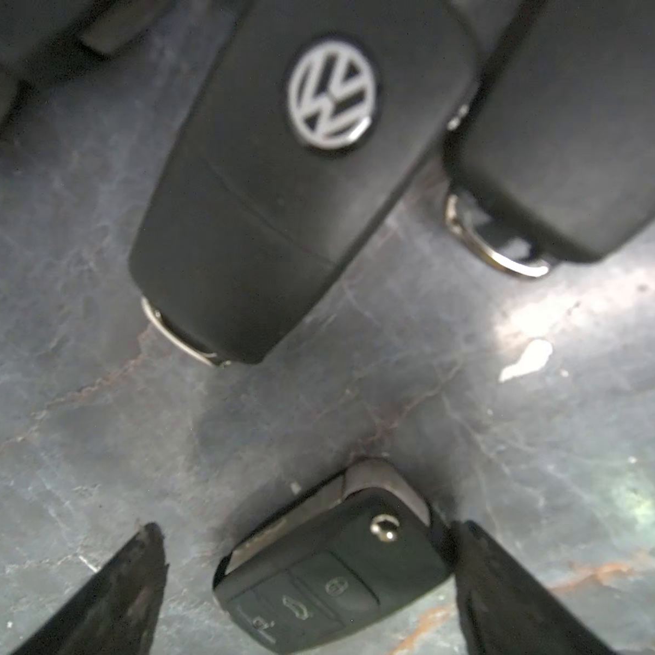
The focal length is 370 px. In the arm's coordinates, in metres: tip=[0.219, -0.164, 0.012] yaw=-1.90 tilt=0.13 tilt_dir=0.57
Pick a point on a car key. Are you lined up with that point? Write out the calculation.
Car key: pixel (332, 572)
Spot straight below the gripper: (307, 538)
Offset right in the image ≈ 0.006 m
Offset up in the image ≈ 0.000 m
Image right, in the arm's axes = (cos(yaw), sin(yaw)) = (cos(-1.90), sin(-1.90)) = (-0.323, -0.946)
Image up, in the arm's axes = (-sin(yaw), cos(yaw)) = (0.946, -0.323)
Move = offset right · image right + offset up · image up = 0.006 · (-0.323, -0.946) + 0.000 · (0.946, -0.323) = (-0.002, -0.006) m
Target = tip + move = (0.219, -0.164) + (-0.002, -0.006) = (0.217, -0.170) m
Distance to move = √((-0.002)² + (-0.006)²) = 0.006 m
Lined up (within 0.02 m)? 0.006 < 0.02, so yes
